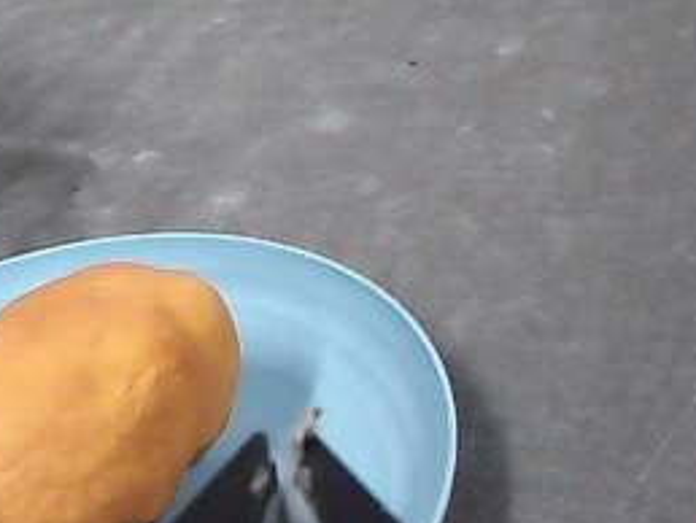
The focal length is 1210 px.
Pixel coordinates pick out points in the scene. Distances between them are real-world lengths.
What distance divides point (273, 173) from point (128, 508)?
196 mm

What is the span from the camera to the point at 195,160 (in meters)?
0.471

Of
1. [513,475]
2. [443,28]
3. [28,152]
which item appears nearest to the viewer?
[513,475]

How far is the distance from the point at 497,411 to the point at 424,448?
34 mm

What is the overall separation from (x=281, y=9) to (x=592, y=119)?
0.198 metres

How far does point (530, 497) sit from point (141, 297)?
106 mm

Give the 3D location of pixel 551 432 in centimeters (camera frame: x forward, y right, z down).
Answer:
(31.6, 5.2, 4.4)

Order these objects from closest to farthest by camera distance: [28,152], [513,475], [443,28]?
[513,475] → [28,152] → [443,28]

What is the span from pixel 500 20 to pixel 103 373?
0.321 meters

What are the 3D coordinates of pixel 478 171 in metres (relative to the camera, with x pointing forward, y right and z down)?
(0.432, 0.046, -0.032)

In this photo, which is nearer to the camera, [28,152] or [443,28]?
[28,152]

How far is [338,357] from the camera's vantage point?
34.0cm

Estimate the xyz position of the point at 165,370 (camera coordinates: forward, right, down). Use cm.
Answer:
(28.0, -4.2, 2.5)

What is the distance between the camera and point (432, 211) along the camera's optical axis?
16.30 inches

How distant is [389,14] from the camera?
0.562 m

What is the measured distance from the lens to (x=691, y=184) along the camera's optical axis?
40.2 cm

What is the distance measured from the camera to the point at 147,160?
477 mm

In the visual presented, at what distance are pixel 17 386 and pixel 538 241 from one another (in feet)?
0.600

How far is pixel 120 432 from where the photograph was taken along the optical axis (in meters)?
0.273

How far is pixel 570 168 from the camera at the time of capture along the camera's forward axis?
42.2 centimetres

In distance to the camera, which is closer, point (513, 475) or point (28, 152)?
point (513, 475)

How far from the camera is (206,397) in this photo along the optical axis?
0.967 ft
